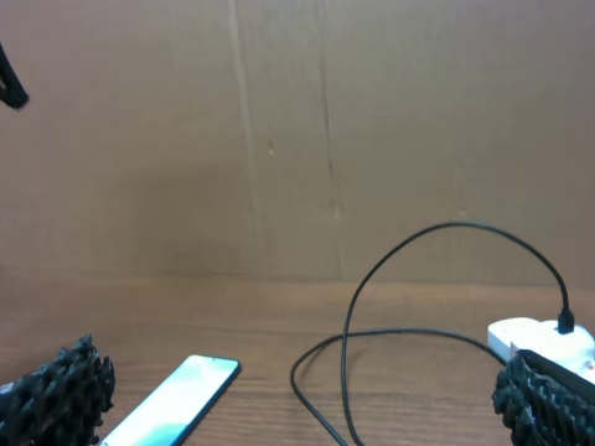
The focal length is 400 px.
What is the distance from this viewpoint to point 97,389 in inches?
3.52

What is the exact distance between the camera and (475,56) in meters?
0.521

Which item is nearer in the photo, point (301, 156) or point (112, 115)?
point (301, 156)

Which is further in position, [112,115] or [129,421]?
[112,115]

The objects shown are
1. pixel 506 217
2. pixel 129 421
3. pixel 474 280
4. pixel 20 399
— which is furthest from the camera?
pixel 474 280

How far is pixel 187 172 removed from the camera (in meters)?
0.723

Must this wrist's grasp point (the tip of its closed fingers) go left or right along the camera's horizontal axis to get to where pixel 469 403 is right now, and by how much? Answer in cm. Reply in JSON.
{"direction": "right", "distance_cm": 16.1}

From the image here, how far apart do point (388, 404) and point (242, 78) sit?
20.04 inches

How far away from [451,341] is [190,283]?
472 millimetres

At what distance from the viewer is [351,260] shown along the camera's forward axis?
664 millimetres

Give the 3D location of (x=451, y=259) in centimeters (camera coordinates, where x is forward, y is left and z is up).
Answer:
(60.7, -23.7, -5.6)

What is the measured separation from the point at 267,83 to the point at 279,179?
0.151 m

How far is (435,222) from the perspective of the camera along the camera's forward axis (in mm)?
600

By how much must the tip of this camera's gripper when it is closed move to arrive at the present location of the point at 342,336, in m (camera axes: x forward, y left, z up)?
(0.412, -0.054, -0.109)

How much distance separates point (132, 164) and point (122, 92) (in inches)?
5.03

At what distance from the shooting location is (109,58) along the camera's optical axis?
0.710 meters

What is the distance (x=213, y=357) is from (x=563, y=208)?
0.508m

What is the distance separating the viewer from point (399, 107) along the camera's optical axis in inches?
22.52

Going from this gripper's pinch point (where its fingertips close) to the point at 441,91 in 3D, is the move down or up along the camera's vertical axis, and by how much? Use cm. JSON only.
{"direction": "up", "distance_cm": 21.7}

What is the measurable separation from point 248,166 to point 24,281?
1.864ft

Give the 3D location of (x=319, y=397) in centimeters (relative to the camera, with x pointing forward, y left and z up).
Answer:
(41.6, -2.3, -18.0)

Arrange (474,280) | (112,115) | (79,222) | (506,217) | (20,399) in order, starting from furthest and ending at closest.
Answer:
(79,222) > (112,115) > (474,280) > (506,217) > (20,399)

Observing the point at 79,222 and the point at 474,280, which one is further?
the point at 79,222

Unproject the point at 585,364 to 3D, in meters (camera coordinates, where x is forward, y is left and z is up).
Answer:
(0.360, -0.268, -0.132)

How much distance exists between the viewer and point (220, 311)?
0.627 meters

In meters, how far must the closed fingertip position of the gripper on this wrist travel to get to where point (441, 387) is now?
0.366

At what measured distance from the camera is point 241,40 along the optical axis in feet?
2.044
